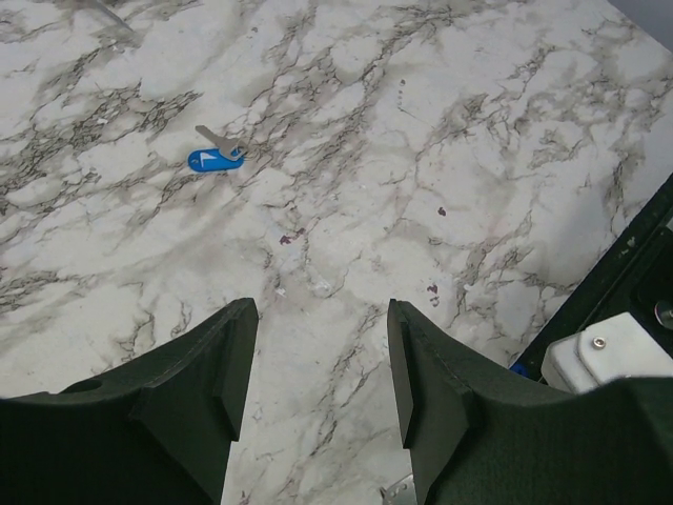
Query: between the surface at (42,214) and the surface at (633,339) which is further from camera
Result: The surface at (42,214) is farther.
Query: between the surface at (118,164) and the surface at (565,134) which is further from camera
Result: The surface at (565,134) is farther.
Query: Need depth of the surface at (187,235) from the camera. Round it.
Result: 0.34m.
Query: How far into the scene is the surface at (208,152), counting from the camera? Round it.
Result: I'd estimate 0.37m.
Query: does the surface at (192,153) sit further than 0.2m away from the lens
True or false?
Result: true
